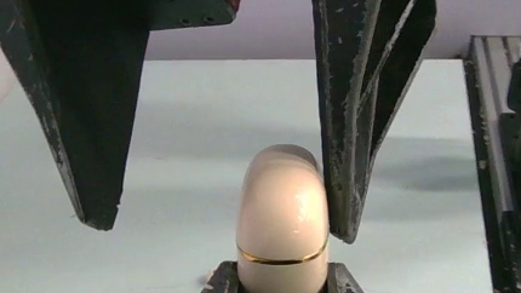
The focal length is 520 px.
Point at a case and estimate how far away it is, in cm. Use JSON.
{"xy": [284, 235], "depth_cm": 12.0}
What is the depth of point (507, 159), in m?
0.600
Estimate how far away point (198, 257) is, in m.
0.551
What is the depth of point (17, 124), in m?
0.764
